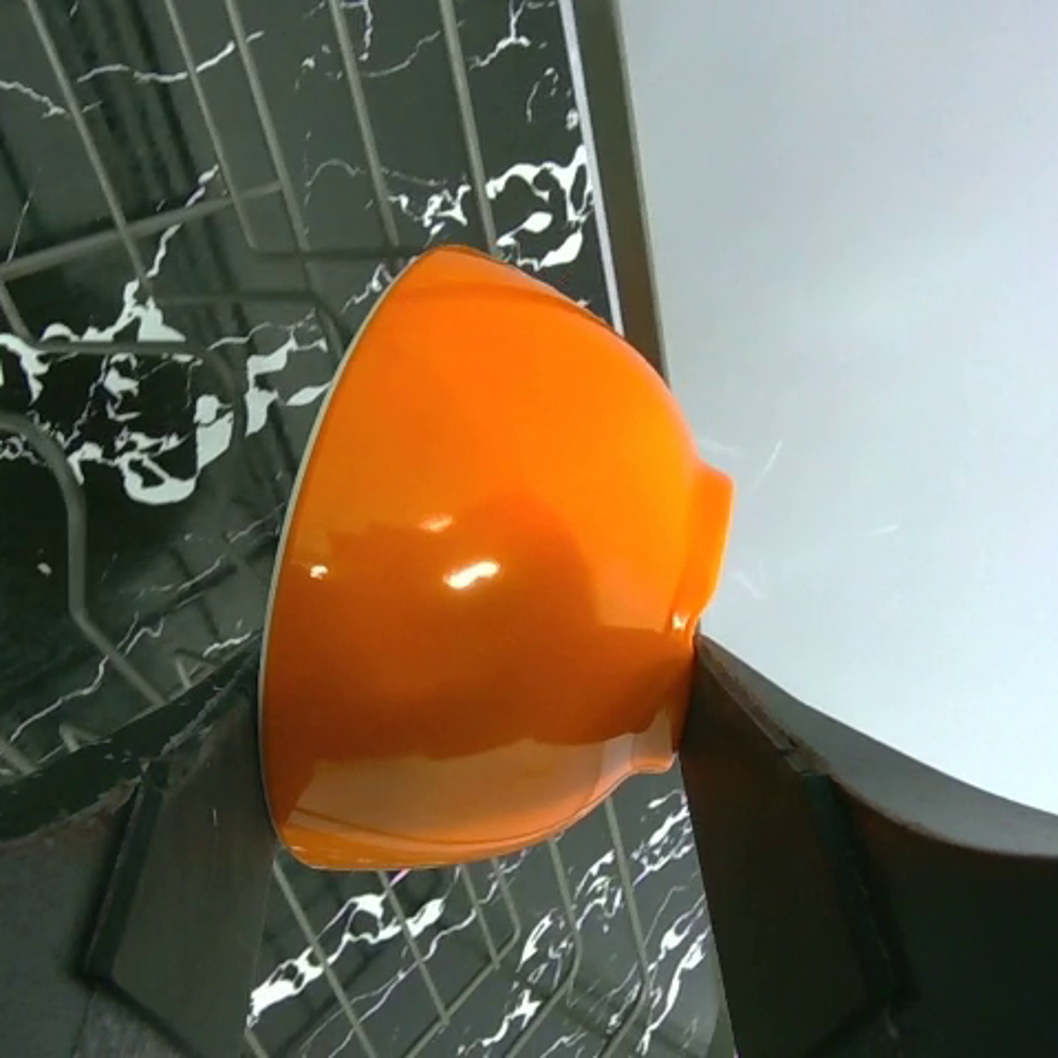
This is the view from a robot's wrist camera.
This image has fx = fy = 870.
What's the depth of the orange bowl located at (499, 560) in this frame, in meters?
~0.110 m
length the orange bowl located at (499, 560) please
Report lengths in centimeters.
~8.6 cm
